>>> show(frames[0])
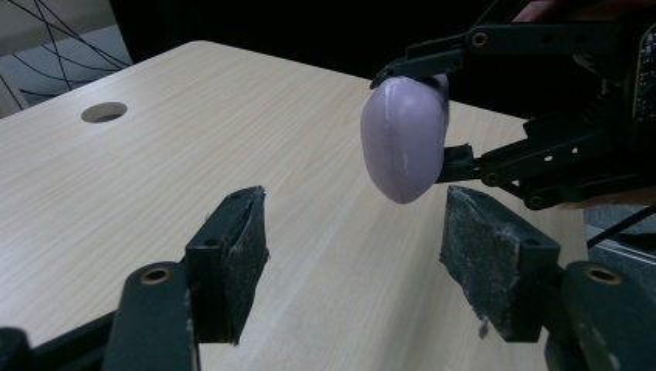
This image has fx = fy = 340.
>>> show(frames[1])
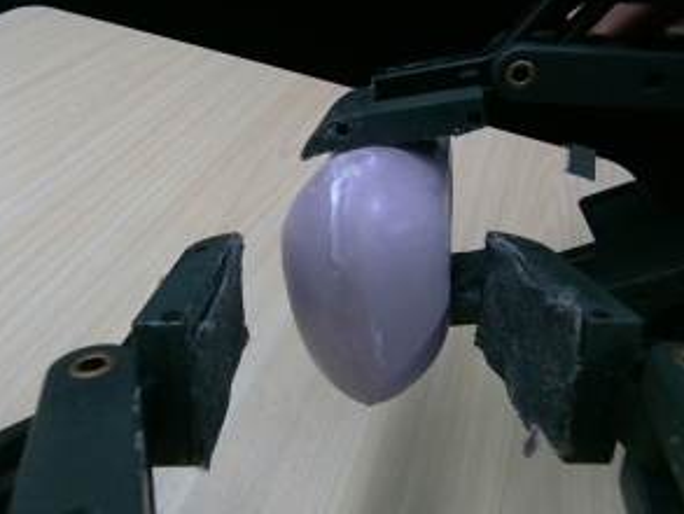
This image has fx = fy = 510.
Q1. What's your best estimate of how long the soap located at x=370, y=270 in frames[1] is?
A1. About 4.1 cm.

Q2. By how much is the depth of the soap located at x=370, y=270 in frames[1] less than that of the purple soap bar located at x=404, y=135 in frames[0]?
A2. 5.2 cm.

